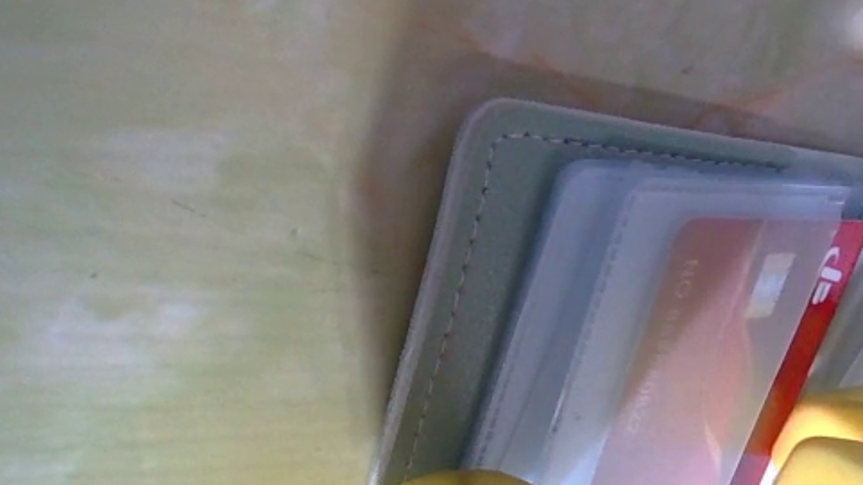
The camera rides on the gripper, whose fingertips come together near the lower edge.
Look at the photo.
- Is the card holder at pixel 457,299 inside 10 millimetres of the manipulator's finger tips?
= No.
